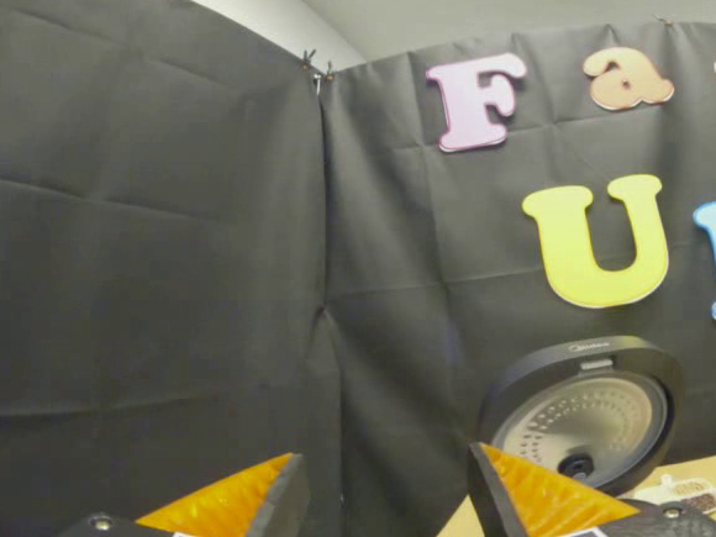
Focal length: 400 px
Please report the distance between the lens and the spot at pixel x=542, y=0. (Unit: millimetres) About 2046 millimetres
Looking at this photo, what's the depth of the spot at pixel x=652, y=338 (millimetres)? About 724 millimetres
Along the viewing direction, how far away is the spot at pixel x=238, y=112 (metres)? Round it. About 0.97 metres
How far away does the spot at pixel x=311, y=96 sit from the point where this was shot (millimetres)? About 1304 millimetres
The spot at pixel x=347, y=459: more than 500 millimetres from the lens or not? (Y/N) Y
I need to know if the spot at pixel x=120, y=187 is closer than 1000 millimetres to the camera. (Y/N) Y
